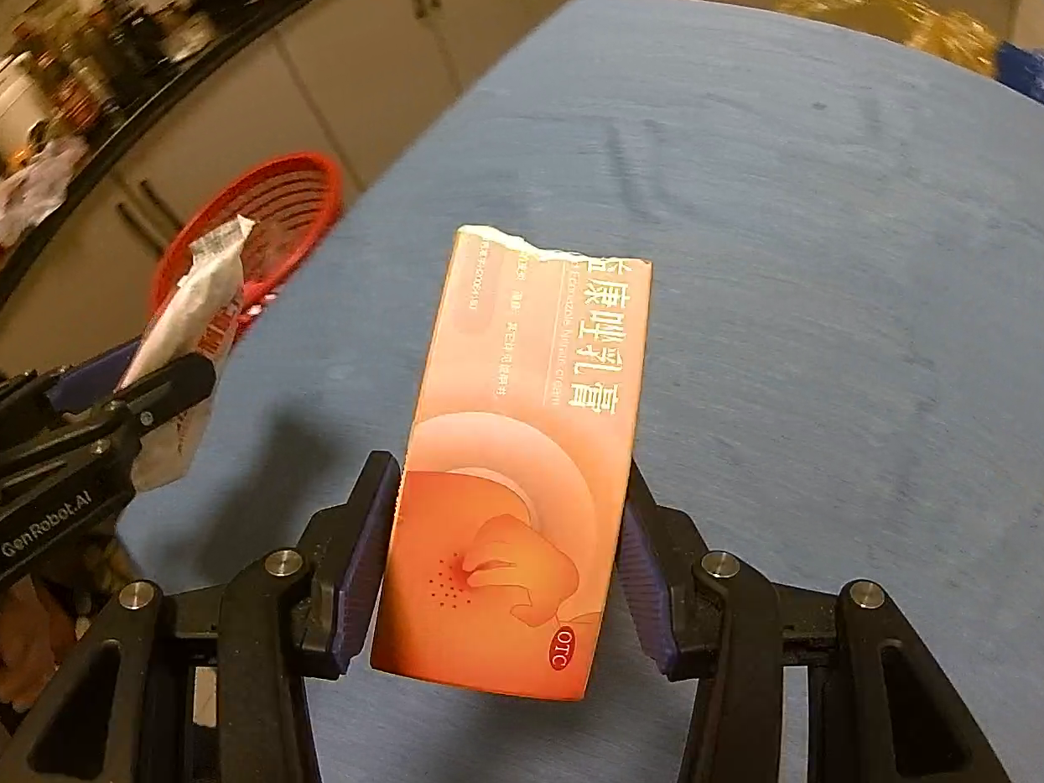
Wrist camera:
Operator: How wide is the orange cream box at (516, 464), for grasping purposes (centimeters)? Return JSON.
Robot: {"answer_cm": 4.4}
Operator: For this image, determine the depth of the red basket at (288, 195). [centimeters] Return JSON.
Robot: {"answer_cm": 48.0}
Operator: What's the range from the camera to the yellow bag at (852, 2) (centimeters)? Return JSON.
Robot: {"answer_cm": 65.2}
